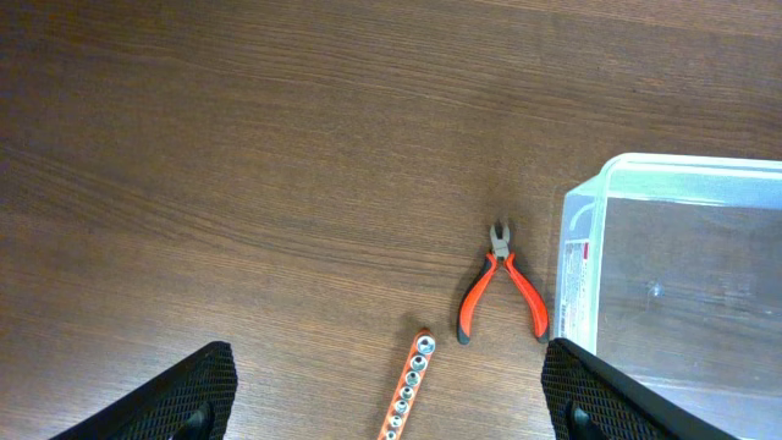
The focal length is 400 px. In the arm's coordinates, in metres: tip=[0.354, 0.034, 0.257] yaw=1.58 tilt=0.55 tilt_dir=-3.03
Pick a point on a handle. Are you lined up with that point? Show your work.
Handle: at (479, 285)
Going straight down, the gripper lands at: (409, 285)
Offset right in the picture: about 0.062 m
Offset up in the picture: about 0.001 m
Picture right, in the arm's axes = (cos(yaw), sin(yaw)) = (cos(1.58), sin(1.58)) = (-0.009, 1.000)
Picture up, in the arm's axes = (-sin(yaw), cos(yaw)) = (-1.000, -0.009)
Move = offset right * picture right + offset up * picture up = 0.062 * (-0.009, 1.000) + 0.001 * (-1.000, -0.009) = (-0.002, 0.062) m
Target = tip + move = (0.354, 0.034) + (-0.002, 0.062) = (0.352, 0.096) m
Distance to move = sqrt((-0.002)^2 + 0.062^2) = 0.062 m
Lined up (within 0.02 m)? 0.062 >= 0.02, so no
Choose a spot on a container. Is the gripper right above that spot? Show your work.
Container: at (668, 304)
Going straight down, the gripper lands at: (409, 285)
Offset right in the picture: about 0.231 m
Offset up in the picture: about -0.014 m
Picture right, in the arm's axes = (cos(yaw), sin(yaw)) = (cos(1.58), sin(1.58)) = (-0.009, 1.000)
Picture up, in the arm's axes = (-sin(yaw), cos(yaw)) = (-1.000, -0.009)
Move = offset right * picture right + offset up * picture up = 0.231 * (-0.009, 1.000) + (-0.014) * (-1.000, -0.009) = (0.012, 0.231) m
Target = tip + move = (0.354, 0.034) + (0.012, 0.231) = (0.366, 0.265) m
Distance to move = sqrt(0.012^2 + 0.231^2) = 0.231 m
Lined up (within 0.02 m)? 0.231 >= 0.02, so no
